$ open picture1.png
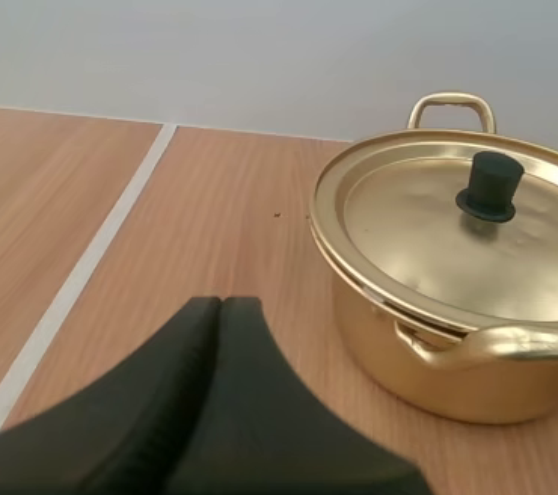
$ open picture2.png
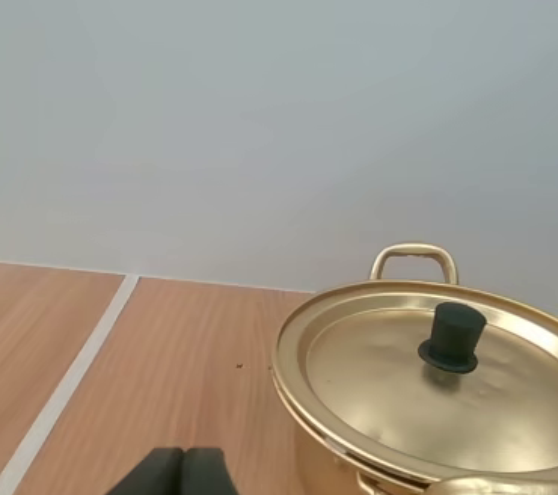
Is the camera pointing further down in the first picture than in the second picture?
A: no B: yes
B
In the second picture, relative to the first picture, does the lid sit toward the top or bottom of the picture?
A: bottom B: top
A
